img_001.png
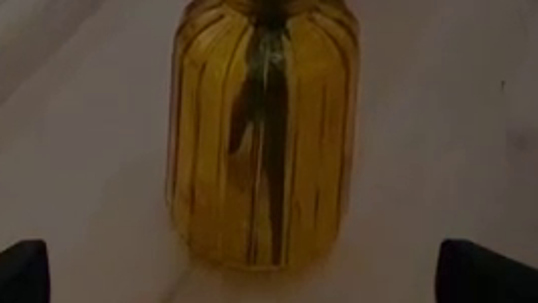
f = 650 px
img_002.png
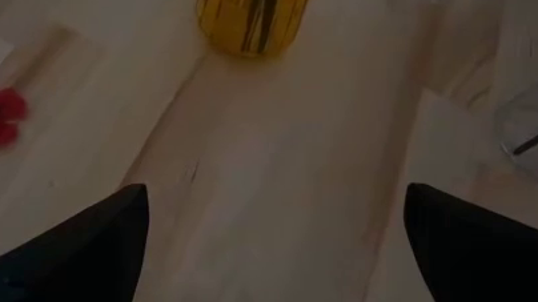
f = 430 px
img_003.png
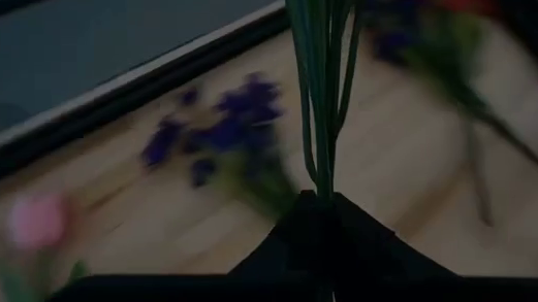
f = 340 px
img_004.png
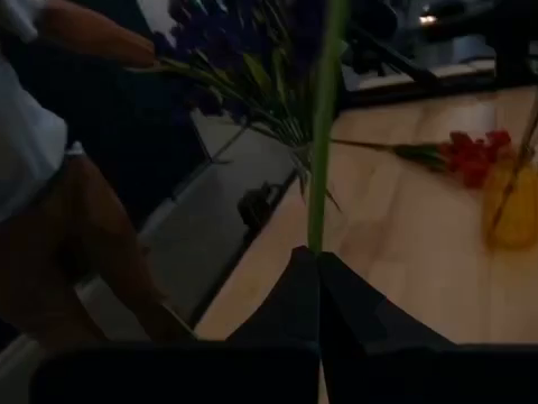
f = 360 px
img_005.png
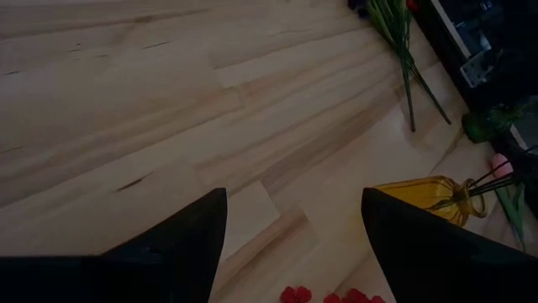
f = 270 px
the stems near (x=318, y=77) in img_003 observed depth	9.8 cm
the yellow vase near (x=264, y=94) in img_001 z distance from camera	19.2 cm
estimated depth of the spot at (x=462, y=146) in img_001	28.8 cm
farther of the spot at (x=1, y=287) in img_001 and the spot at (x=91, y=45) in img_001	the spot at (x=91, y=45) in img_001
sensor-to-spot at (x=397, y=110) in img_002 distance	28.4 cm
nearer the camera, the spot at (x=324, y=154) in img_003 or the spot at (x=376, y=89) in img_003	the spot at (x=324, y=154) in img_003
